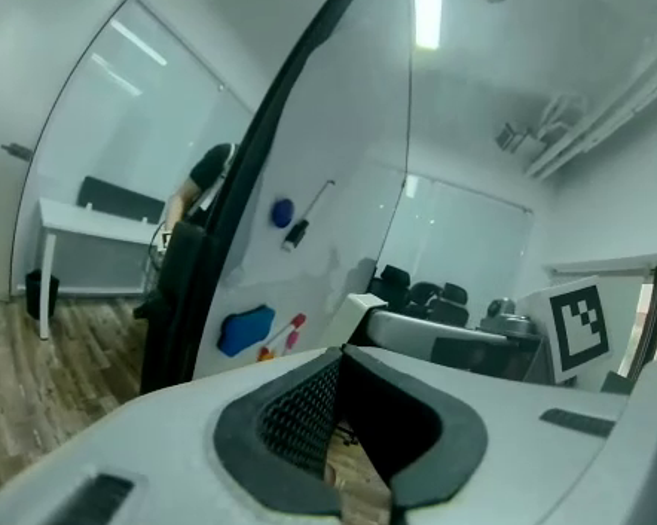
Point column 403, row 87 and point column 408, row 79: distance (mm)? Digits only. 62
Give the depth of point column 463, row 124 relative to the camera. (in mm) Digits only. 2298
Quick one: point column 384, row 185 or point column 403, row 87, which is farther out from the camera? point column 384, row 185
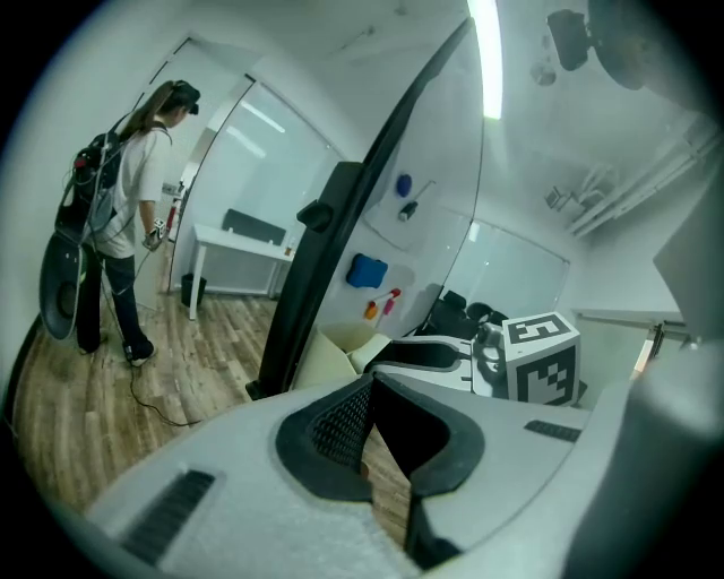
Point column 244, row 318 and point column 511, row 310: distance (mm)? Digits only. 3381
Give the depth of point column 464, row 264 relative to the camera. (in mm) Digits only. 2285
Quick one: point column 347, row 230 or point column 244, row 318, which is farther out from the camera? point column 244, row 318
